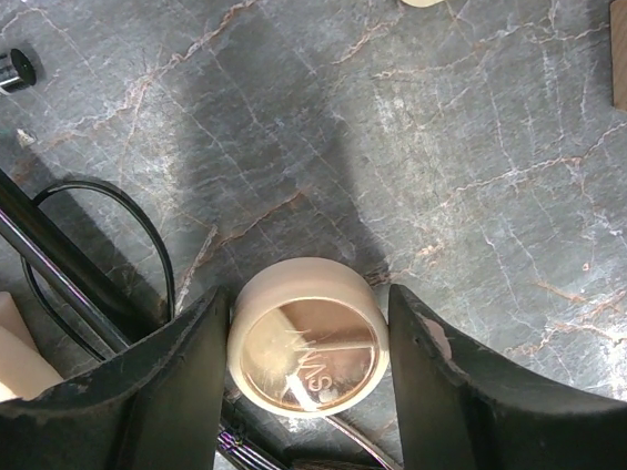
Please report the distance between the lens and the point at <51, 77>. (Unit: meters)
0.123 m
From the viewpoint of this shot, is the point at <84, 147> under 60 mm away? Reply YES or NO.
NO
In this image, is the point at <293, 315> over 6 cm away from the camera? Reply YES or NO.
YES
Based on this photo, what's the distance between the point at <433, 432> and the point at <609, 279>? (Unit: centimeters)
11.0 cm
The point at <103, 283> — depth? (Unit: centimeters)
13.1 cm
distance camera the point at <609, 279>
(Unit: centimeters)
16.1 cm
